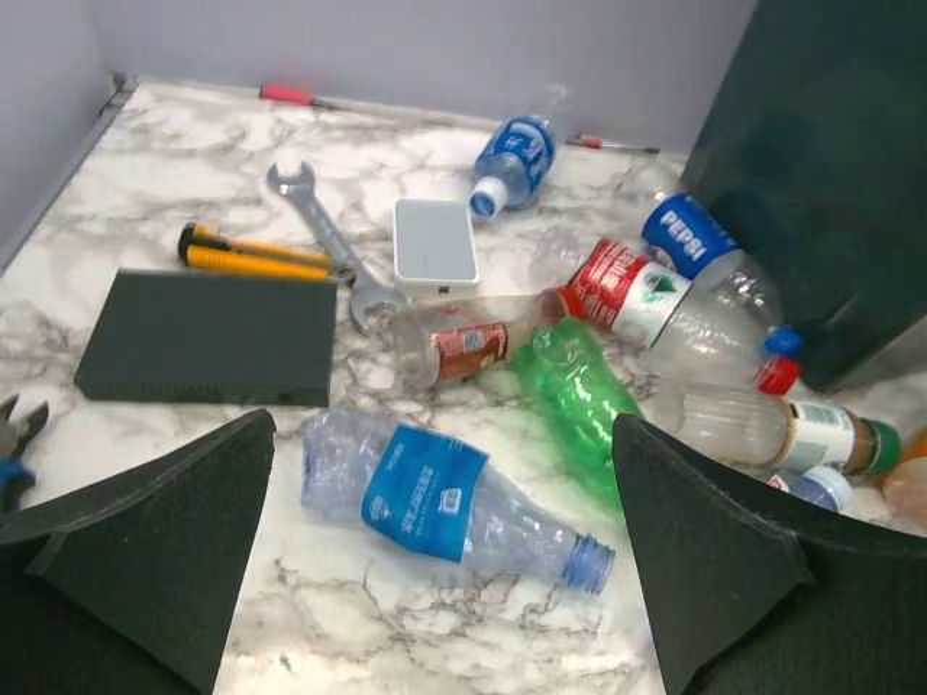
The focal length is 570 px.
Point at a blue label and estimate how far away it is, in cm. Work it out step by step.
Location: (423, 484)
Edge pixels: (371, 478), (471, 504)
Apparent size = √((471 - 371)² + (504 - 478)²) = 103 px
True size ≈ 5.9 cm
Distance = focal length · true size / apparent size = 570 · 5.9 / 103 = 32.7 cm
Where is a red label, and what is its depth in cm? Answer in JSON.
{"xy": [468, 351], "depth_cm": 38.6}
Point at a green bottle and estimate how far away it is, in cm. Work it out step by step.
Location: (561, 368)
Edge pixels: (553, 435), (628, 392)
Apparent size = √((628 - 553)² + (435 - 392)²) = 86 px
True size ≈ 5.8 cm
Distance = focal length · true size / apparent size = 570 · 5.8 / 86 = 38.4 cm
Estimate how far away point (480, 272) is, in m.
0.503
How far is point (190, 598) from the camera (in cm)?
10.5
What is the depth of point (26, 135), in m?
0.505
